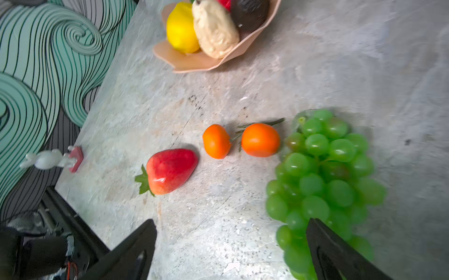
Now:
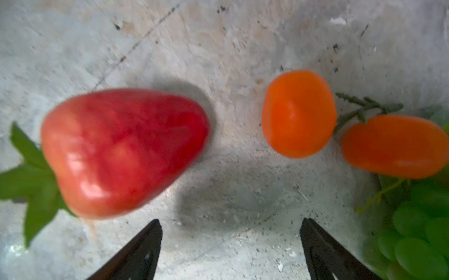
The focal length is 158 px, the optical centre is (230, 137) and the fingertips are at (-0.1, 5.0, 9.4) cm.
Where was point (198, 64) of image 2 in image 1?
[195, 136]
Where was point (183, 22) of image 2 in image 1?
[190, 124]
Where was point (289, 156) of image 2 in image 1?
[218, 158]
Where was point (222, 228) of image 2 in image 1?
[207, 208]
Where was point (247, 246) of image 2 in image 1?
[218, 218]
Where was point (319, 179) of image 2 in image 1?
[250, 171]
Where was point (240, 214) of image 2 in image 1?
[214, 199]
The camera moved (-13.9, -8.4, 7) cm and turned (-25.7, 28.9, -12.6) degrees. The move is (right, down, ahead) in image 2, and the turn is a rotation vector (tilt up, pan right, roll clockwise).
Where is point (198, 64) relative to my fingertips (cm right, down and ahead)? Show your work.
In image 1: (195, 136)
Lens distortion: small
Corrected for the turn = (195, 136) rotated by (25.7, -28.9, 12.6) degrees = (87, 21)
Shift in x = 87 - 198 = -111 px
Pixels from centre = 87 - 230 = -143 px
Depth = (focal length · move right - pixels from centre · move ahead) / shift = (158 · (-13.9) - (-143) · 7) / (-111) = (-2196.2 - (-1001)) / (-111) = -1195.2 / (-111) = 10.8 cm
Right of the camera ≈ -2.2 cm
Down from the camera ≈ -4.7 cm
From the fingertips = (right, down, depth) - fingertips = (-2.2, -4.7, 10.8) - (-0.1, 5.0, 9.4) = (-2.1, -9.7, 1.4) cm
Would closing now pinch that exact spot? no
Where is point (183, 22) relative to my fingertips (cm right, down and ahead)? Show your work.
In image 1: (190, 124)
Lens distortion: small
Corrected for the turn = (190, 124) rotated by (25.7, -28.9, 12.6) degrees = (76, -5)
Shift in x = 76 - 183 = -107 px
Pixels from centre = 76 - 230 = -154 px
Depth = (focal length · move right - pixels from centre · move ahead) / shift = (158 · (-13.9) - (-154) · 7) / (-107) = (-2196.2 - (-1078)) / (-107) = -1118.2 / (-107) = 10.5 cm
Right of the camera ≈ -3.2 cm
Down from the camera ≈ -7.2 cm
From the fingertips = (right, down, depth) - fingertips = (-3.2, -7.2, 10.5) - (-0.1, 5.0, 9.4) = (-3.1, -12.2, 1.1) cm
Would closing now pinch that exact spot? no
